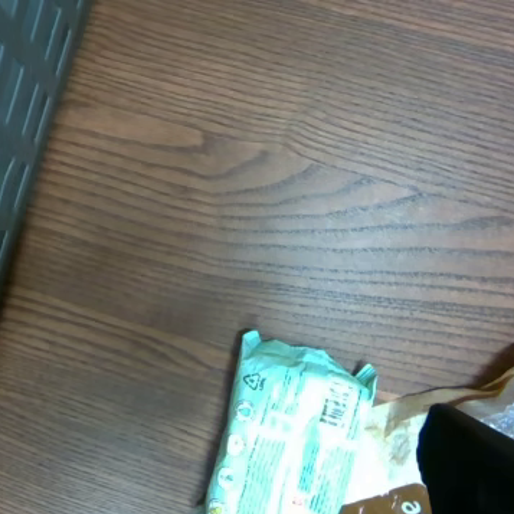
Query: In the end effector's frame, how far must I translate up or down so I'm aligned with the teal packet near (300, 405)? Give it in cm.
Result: down 11.3
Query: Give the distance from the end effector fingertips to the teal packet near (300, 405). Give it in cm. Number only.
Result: 18.0
